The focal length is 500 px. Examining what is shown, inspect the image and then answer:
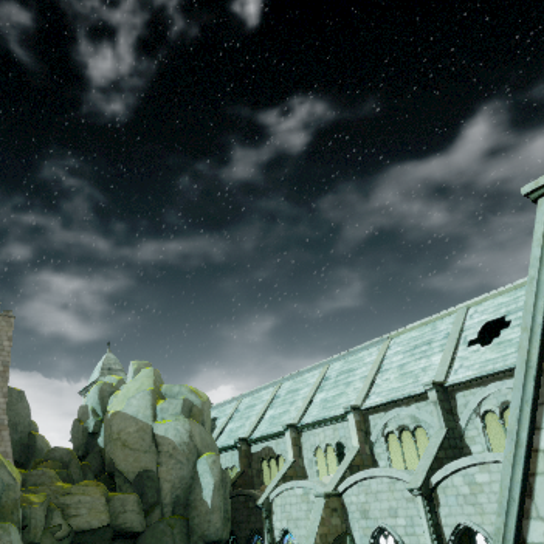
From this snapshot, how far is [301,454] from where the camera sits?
35485 millimetres

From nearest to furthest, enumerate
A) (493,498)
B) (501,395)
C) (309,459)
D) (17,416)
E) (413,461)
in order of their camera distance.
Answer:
(493,498), (501,395), (309,459), (17,416), (413,461)

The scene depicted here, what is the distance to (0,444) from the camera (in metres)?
27.3

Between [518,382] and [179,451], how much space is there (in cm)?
2765

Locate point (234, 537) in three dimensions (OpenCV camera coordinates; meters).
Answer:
(-2.80, 19.25, 34.26)

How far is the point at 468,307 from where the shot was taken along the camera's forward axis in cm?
3406

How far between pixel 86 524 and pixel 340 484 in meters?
15.2

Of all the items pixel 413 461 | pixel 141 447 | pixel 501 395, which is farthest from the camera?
pixel 413 461

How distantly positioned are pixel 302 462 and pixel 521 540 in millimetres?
28723

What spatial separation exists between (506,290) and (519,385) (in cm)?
2591

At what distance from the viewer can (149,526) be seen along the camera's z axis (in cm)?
2981

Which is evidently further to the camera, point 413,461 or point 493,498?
point 413,461

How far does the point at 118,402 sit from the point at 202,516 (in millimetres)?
10809

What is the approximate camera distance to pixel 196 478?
1247 inches

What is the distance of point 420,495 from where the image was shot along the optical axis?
23914mm

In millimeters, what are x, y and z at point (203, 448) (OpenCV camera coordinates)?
(-4892, 12455, 33341)

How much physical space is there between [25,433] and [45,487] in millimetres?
12456

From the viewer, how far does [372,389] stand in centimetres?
3374

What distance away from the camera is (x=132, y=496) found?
29.9m

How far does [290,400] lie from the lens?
41.2 meters

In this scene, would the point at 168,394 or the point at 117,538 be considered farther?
the point at 168,394

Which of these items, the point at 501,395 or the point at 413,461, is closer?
the point at 501,395

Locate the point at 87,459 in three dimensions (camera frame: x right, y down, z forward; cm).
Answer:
(-1634, 1667, 4036)
